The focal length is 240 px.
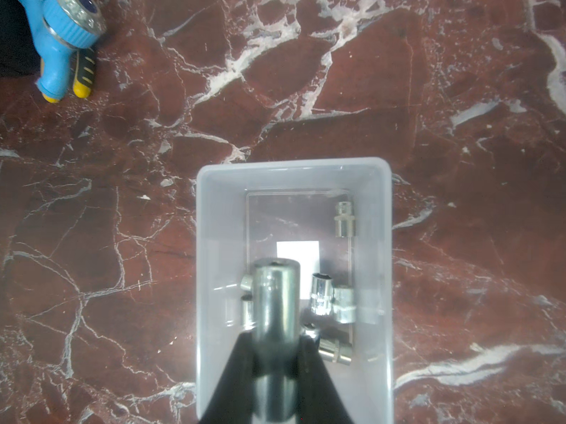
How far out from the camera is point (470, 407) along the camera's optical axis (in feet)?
0.618

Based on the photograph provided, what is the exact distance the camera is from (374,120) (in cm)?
19.8

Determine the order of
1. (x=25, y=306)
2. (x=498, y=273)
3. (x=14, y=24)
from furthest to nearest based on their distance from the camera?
(x=25, y=306), (x=14, y=24), (x=498, y=273)

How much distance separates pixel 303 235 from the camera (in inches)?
8.02

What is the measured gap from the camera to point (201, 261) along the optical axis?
0.142 meters

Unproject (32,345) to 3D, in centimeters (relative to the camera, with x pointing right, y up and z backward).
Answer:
(-26.8, -13.3, -24.3)

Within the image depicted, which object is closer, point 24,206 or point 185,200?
point 185,200

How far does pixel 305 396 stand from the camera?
0.061m

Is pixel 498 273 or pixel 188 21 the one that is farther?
pixel 188 21

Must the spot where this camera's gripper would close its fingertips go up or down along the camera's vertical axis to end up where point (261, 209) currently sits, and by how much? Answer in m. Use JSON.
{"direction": "up", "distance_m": 0.052}

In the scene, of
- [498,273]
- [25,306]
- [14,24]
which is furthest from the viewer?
[25,306]

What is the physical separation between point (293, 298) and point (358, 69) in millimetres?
190

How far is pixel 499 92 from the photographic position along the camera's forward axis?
186 millimetres

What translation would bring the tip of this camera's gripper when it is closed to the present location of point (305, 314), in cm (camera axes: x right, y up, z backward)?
(2.2, -3.1, -10.7)

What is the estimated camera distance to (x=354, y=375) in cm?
17.7

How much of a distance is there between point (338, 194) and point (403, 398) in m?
0.158

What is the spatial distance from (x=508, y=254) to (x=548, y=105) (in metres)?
0.105

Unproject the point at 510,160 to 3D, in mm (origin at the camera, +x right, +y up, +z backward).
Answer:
(168, 36, -185)

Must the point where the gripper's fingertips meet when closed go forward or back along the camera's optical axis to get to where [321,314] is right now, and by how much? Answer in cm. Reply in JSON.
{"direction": "forward", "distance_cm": 9.6}

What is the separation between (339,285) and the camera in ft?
0.628

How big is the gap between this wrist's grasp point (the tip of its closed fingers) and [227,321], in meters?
0.091

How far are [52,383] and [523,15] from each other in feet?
1.706

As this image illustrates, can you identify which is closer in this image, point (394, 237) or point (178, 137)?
point (394, 237)

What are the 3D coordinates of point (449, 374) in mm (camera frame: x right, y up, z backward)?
(126, -115, -190)

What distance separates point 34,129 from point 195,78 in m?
0.192

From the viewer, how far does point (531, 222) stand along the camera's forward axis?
183 millimetres

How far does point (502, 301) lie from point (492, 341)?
0.094ft
